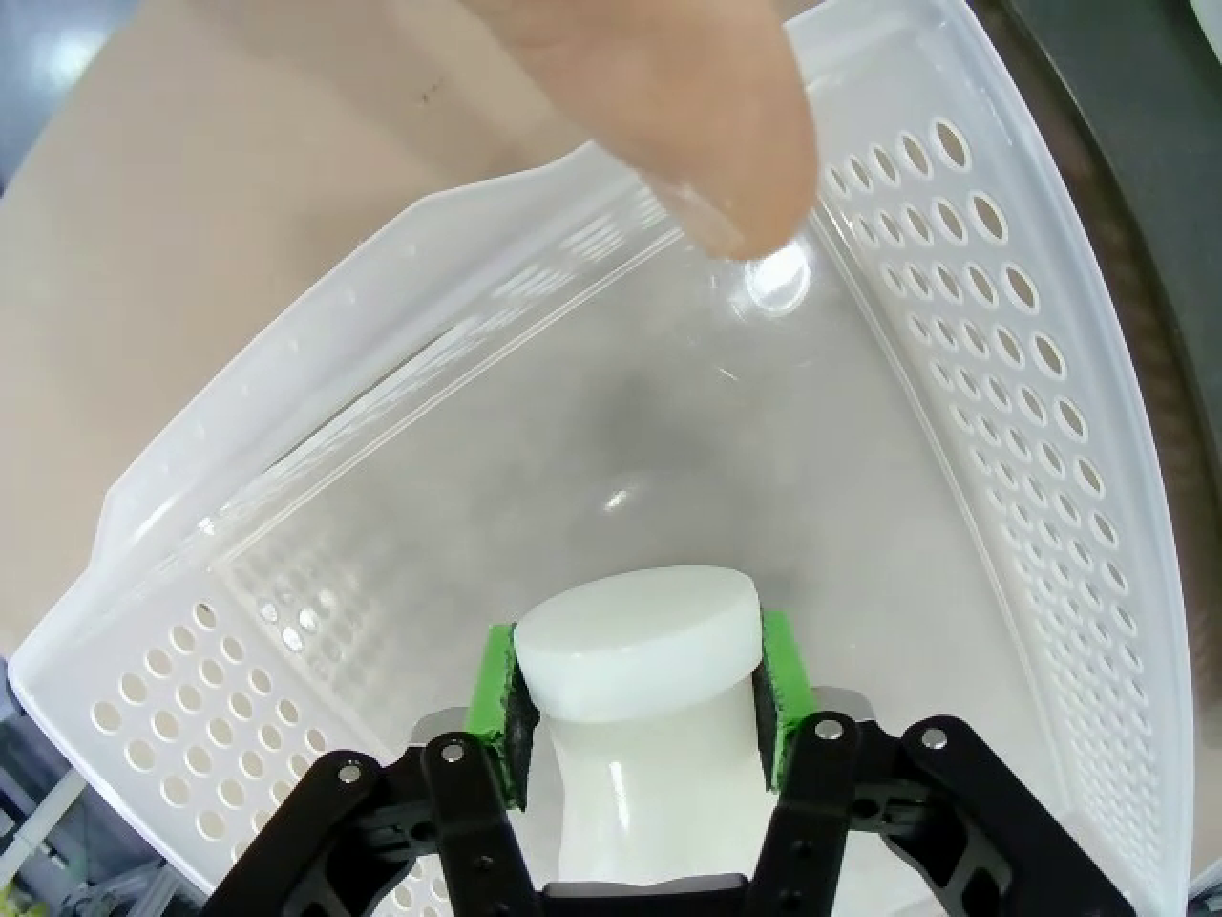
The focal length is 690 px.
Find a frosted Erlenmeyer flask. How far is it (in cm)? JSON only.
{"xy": [631, 746], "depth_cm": 12.5}
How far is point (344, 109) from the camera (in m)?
0.135
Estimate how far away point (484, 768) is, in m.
0.098
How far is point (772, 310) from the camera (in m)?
0.148
